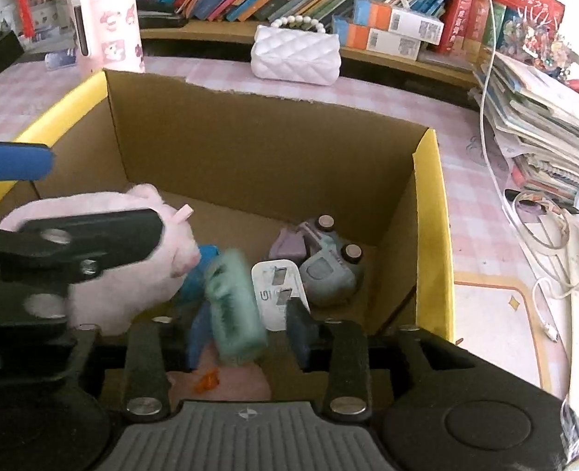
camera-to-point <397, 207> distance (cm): 23.7
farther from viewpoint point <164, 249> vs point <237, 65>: point <237, 65>
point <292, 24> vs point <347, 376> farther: point <292, 24>
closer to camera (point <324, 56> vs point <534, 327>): point <534, 327>
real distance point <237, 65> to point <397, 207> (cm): 37.9
